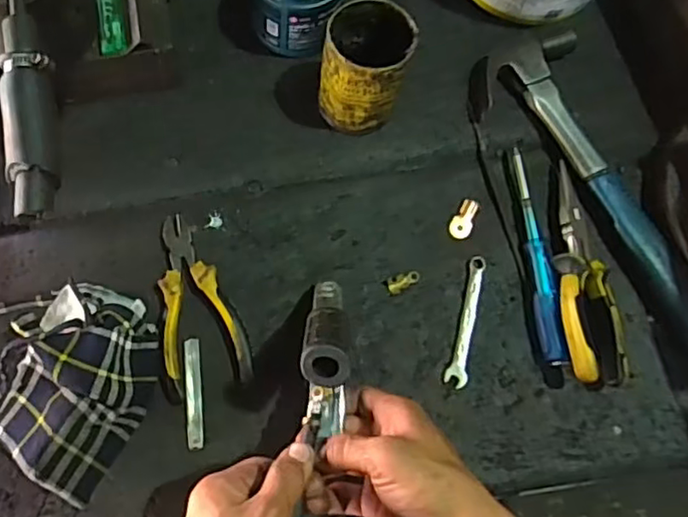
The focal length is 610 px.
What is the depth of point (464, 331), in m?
0.531
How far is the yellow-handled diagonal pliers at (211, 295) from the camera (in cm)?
54.0
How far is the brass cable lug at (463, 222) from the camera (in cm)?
57.1
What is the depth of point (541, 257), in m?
0.536
